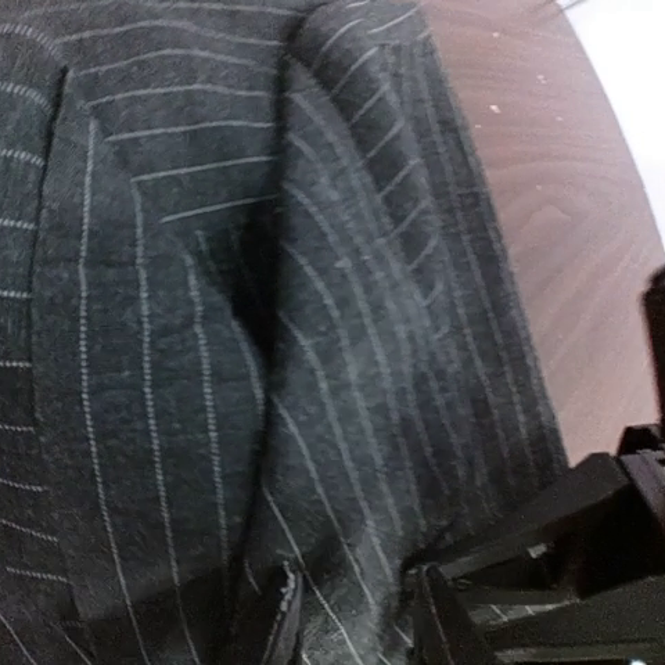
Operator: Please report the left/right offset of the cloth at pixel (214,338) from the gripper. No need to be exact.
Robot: From here, 3 cm left.
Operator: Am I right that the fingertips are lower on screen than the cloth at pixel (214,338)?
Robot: Yes.
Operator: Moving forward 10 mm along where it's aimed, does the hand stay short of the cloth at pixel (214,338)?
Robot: yes
